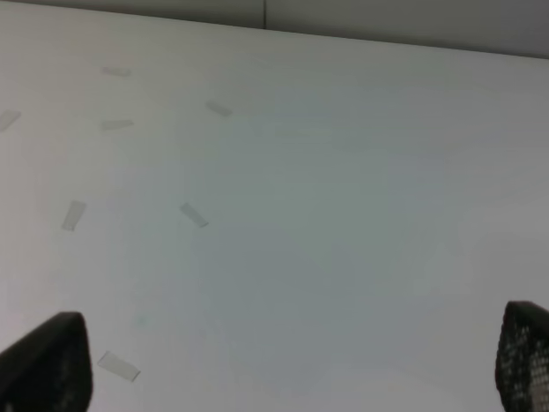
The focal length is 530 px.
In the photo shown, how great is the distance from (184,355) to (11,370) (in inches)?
11.58

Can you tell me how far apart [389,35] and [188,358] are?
49.2cm

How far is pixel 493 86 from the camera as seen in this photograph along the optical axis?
0.61 m

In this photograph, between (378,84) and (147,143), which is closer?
(147,143)

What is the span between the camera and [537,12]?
639 mm

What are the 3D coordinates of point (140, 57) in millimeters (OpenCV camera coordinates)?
(-153, -169, 613)

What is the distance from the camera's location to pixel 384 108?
0.58 metres

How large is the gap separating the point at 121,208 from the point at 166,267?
7.4cm

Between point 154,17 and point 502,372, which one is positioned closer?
point 502,372

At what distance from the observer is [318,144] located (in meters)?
0.53

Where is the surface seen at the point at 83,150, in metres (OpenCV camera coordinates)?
(-0.179, -0.052, 0.501)

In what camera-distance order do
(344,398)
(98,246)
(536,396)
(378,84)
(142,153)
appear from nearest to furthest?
(536,396), (344,398), (98,246), (142,153), (378,84)

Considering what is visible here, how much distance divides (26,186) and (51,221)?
50 mm

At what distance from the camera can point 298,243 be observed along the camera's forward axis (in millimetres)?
446

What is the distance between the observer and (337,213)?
471mm

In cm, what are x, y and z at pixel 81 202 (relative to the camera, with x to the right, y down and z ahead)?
(-16.5, -0.3, 45.6)

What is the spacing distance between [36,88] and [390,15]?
420mm

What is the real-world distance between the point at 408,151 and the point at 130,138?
27.4cm

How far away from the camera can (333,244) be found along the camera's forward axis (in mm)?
447

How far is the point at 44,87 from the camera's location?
1.850 ft

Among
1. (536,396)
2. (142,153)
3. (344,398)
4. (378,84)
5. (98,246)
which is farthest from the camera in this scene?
(378,84)

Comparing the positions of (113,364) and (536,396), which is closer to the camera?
(536,396)

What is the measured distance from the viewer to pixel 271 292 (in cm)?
41.2
